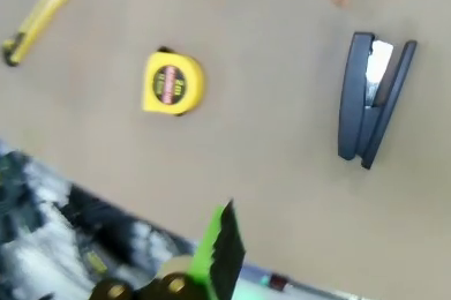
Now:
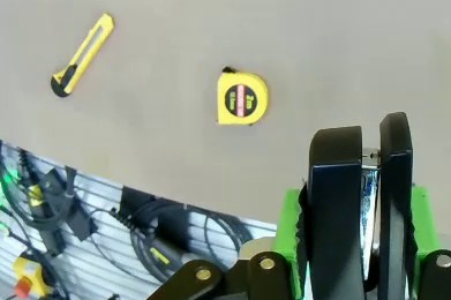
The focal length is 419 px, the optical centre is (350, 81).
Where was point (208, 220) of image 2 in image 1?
[151, 234]
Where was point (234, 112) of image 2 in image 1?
[161, 98]
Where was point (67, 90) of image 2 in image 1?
[14, 59]
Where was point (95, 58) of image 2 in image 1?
[46, 28]
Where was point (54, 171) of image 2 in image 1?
[11, 154]
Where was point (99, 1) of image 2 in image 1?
out of view
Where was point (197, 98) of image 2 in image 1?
[131, 80]
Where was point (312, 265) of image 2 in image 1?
on the gripper
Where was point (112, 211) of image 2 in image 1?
[55, 205]
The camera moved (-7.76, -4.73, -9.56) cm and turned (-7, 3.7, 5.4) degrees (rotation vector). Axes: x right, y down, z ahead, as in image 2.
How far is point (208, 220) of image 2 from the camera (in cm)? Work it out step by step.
In image 1: (151, 234)
Lens distortion: too large to triangulate
Estimated depth: about 67.5 cm
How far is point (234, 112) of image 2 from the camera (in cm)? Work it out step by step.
In image 1: (161, 98)
Lens distortion: too large to triangulate
Estimated depth: about 46.7 cm
